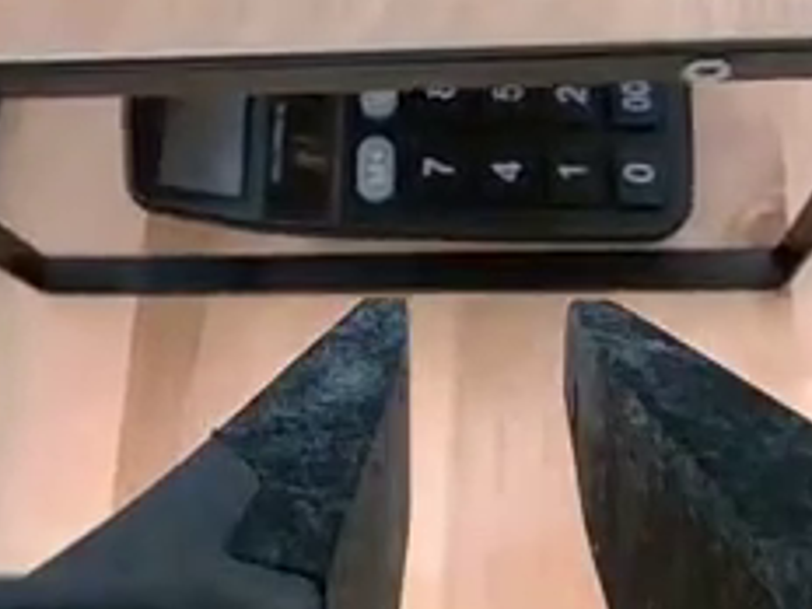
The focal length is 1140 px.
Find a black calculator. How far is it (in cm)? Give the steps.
Location: (421, 152)
Opposite edges: (127, 159), (691, 159)
Span in pixels = 691 − 127 = 564 px
Actual span ≈ 14.4 cm
Distance from the camera = focal length × actual span / span in pixels = 1140 × 14.4 / 564 = 29.1 cm
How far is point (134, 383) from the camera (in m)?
0.31
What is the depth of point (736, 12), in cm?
16.3
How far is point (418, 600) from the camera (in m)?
0.28
